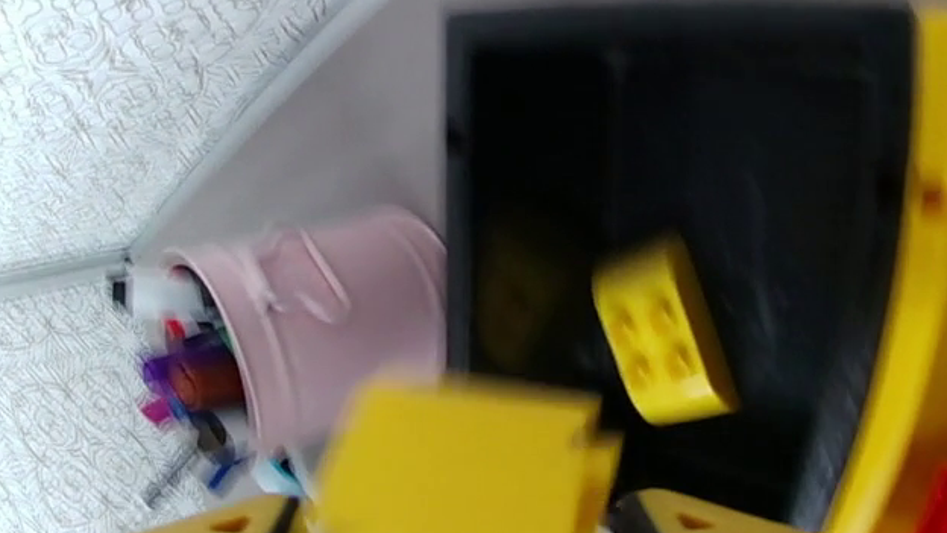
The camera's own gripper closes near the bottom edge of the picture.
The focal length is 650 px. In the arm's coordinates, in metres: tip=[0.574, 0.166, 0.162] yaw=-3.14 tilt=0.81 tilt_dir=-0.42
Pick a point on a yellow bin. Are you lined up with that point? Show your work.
Yellow bin: at (932, 243)
Where the gripper would land, going straight down: (486, 528)
Offset right in the image ~ 0.052 m
Offset up in the image ~ 0.041 m
Image right, in the arm's axes = (cos(yaw), sin(yaw)) = (cos(-3.14), sin(-3.14)) = (-1.000, -0.002)
Image up, in the arm's axes = (-sin(yaw), cos(yaw)) = (0.002, -1.000)
Move = offset right * image right + offset up * image up = 0.052 * (-1.000, -0.002) + 0.041 * (0.002, -1.000) = (-0.052, -0.041) m
Goal = tip + move = (0.574, 0.166) + (-0.052, -0.041) = (0.522, 0.125) m
Length of the move = sqrt((-0.052)**2 + (-0.041)**2) = 0.066 m
Lined up (within 0.02 m)? 0.066 >= 0.02, so no
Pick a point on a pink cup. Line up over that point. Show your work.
Pink cup: at (340, 321)
Where the gripper would land, going straight down: (486, 528)
Offset right in the image ~ -0.138 m
Offset up in the image ~ -0.018 m (measured in the arm's xy plane; from this camera angle, the point appears above the landing spot)
Image right, in the arm's axes = (cos(yaw), sin(yaw)) = (cos(-3.14), sin(-3.14)) = (-1.000, -0.002)
Image up, in the arm's axes = (-sin(yaw), cos(yaw)) = (0.002, -1.000)
Move = offset right * image right + offset up * image up = -0.138 * (-1.000, -0.002) + (-0.018) * (0.002, -1.000) = (0.138, 0.018) m
Goal = tip + move = (0.574, 0.166) + (0.138, 0.018) = (0.712, 0.184) m
Length of the move = sqrt(0.138**2 + 0.018**2) = 0.139 m
Lined up before the move (within 0.02 m)? 0.139 >= 0.02, so no
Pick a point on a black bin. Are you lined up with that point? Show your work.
Black bin: at (674, 25)
Where the gripper would land, going straight down: (486, 528)
Offset right in the image ~ -0.004 m
Offset up in the image ~ 0.079 m
Image right, in the arm's axes = (cos(yaw), sin(yaw)) = (cos(-3.14), sin(-3.14)) = (-1.000, -0.002)
Image up, in the arm's axes = (-sin(yaw), cos(yaw)) = (0.002, -1.000)
Move = offset right * image right + offset up * image up = -0.004 * (-1.000, -0.002) + 0.079 * (0.002, -1.000) = (0.004, -0.079) m
Goal = tip + move = (0.574, 0.166) + (0.004, -0.079) = (0.578, 0.087) m
Length of the move = sqrt(0.004**2 + (-0.079)**2) = 0.079 m
Lined up (within 0.02 m)? 0.079 >= 0.02, so no
